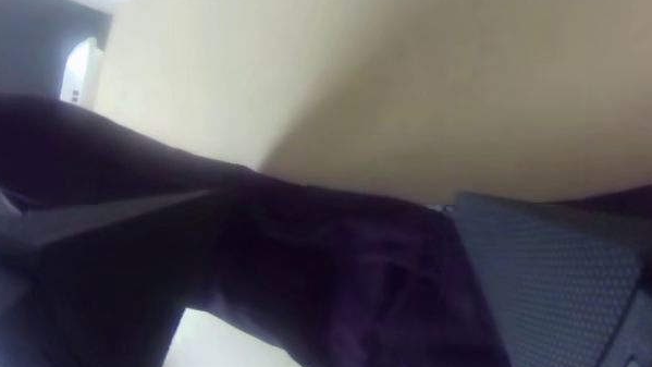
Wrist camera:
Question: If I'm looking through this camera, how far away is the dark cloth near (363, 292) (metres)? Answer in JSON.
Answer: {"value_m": 0.229}

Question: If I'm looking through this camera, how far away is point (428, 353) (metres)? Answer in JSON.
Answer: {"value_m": 0.189}

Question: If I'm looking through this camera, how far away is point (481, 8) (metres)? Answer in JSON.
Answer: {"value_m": 0.212}

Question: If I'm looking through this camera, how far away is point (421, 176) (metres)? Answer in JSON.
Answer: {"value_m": 0.239}

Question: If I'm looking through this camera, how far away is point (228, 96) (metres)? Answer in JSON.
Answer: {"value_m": 0.362}

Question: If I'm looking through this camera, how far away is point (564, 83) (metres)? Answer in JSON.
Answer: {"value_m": 0.183}

